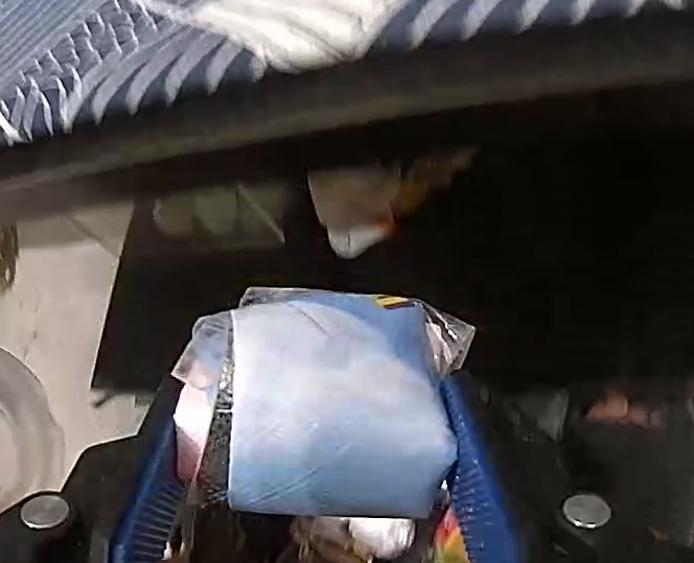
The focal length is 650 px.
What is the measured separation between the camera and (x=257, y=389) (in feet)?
0.358

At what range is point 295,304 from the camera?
12.6 centimetres

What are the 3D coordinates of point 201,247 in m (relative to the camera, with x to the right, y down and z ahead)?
(-0.143, -0.033, 0.621)

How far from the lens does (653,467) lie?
1.396 ft

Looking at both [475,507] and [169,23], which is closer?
[475,507]

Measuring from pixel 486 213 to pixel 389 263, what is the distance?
0.304ft

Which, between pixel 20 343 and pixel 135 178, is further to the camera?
pixel 20 343

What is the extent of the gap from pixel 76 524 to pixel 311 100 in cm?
13.0

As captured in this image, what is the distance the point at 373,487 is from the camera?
0.105 meters

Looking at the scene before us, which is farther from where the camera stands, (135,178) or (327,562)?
(327,562)

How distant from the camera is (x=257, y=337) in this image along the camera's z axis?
0.384 ft

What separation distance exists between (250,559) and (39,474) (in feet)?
1.131

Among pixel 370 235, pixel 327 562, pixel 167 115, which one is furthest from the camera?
pixel 370 235

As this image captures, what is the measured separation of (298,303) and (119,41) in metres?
0.147

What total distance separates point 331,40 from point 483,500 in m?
0.127

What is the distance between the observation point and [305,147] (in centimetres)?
18.0

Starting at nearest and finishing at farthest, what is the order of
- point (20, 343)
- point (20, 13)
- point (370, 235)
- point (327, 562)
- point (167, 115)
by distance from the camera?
point (167, 115), point (20, 13), point (327, 562), point (370, 235), point (20, 343)

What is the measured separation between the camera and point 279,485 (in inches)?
4.05

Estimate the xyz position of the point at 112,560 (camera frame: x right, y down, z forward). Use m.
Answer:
(-0.029, 0.036, 0.072)

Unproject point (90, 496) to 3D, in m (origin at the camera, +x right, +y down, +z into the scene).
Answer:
(-0.035, 0.031, 0.082)

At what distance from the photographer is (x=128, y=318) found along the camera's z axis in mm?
623

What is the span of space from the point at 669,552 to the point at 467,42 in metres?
0.130

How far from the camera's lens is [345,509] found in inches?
4.15
